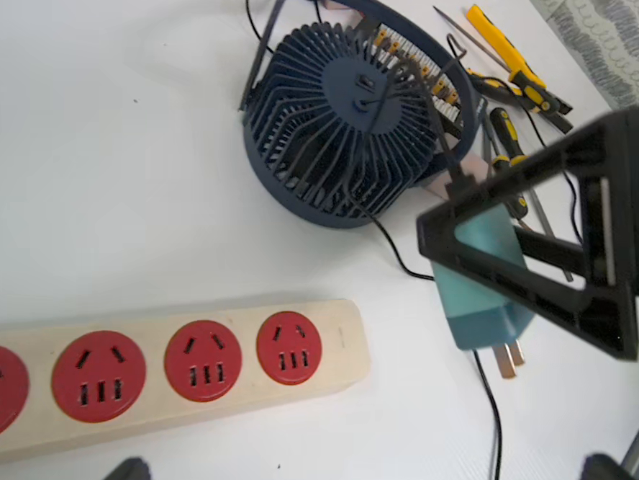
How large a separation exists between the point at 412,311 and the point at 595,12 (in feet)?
1.716

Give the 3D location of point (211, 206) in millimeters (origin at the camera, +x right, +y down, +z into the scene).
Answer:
(-67, -21, 317)

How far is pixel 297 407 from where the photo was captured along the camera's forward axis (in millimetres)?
285

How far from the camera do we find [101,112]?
0.317 meters

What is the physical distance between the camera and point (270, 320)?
0.269m

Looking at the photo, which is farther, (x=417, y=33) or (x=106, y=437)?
(x=417, y=33)

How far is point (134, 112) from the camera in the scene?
326 millimetres

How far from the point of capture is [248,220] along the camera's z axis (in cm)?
32.4

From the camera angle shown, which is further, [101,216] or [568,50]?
[568,50]

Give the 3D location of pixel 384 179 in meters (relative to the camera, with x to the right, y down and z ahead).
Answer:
(0.043, -0.037, 0.306)

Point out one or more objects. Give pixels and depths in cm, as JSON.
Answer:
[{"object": "teal adapter", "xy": [481, 310], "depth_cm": 19.6}, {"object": "navy fan", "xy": [343, 125], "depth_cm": 30.7}]

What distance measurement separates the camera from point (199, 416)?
9.81 inches

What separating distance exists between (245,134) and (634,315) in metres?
0.269

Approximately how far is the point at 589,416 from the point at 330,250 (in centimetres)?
23.8

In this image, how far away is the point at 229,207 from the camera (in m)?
0.323

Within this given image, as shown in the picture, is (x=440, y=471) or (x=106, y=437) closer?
(x=106, y=437)

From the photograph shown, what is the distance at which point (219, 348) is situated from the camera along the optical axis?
254 mm

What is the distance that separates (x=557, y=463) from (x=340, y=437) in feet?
0.556
